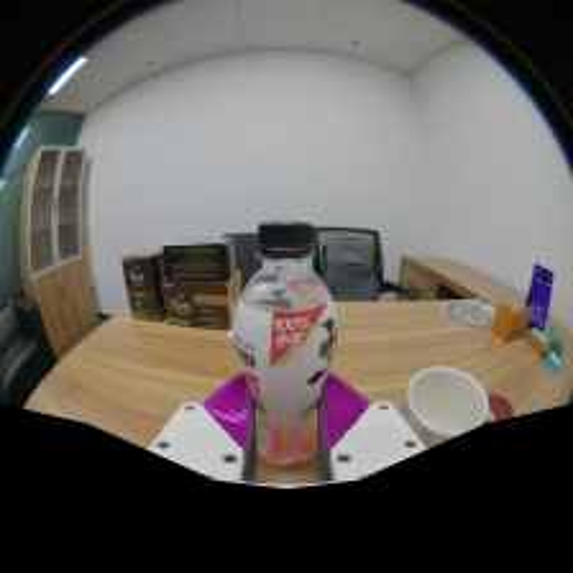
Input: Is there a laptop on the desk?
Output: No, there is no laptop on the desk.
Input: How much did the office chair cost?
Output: The photo can't tell us what the chair cost.
Input: In terms of distance from the camera, does the wooden counter at column 141, row 379 exceed the surface at column 254, row 118? (yes/no)
Output: No
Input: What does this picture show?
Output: A gripper holds a plastic bottle with a dark cap above a wooden desk in an office, with brown boxes, a white cup and an office chair nearby.
